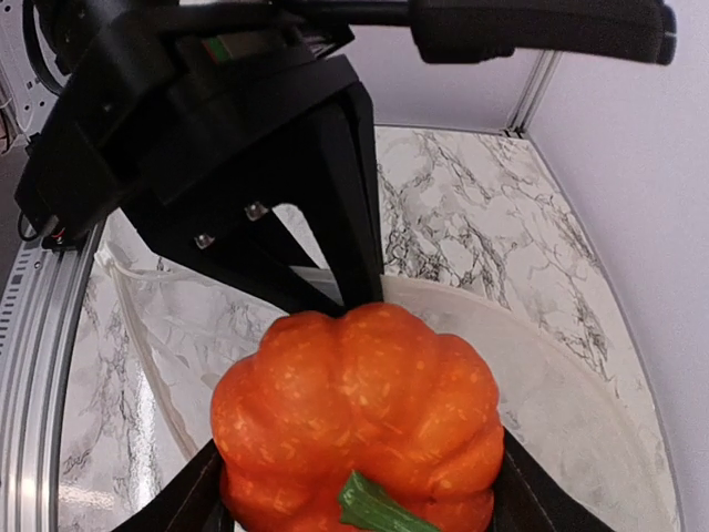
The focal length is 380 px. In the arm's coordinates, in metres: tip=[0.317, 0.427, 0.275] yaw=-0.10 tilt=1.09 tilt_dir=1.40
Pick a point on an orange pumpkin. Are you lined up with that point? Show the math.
Orange pumpkin: pixel (355, 416)
Going straight down, the gripper lands at: (350, 456)
Error right in the image ~ -0.003 m
Error up in the image ~ 0.006 m
Image right, in the arm's axes = (cos(yaw), sin(yaw)) = (cos(-0.10), sin(-0.10)) = (0.995, -0.100)
Image up, in the arm's axes = (-sin(yaw), cos(yaw)) = (0.100, 0.995)
Move = error right * image right + error up * image up = -0.003 * (0.995, -0.100) + 0.006 * (0.100, 0.995) = (-0.002, 0.006) m
New position = tip + move = (0.317, 0.427) + (-0.002, 0.006) = (0.315, 0.433) m
Length of the move = sqrt((-0.002)**2 + 0.006**2) = 0.006 m
Lined up (within 0.02 m)? 0.006 < 0.02, so yes
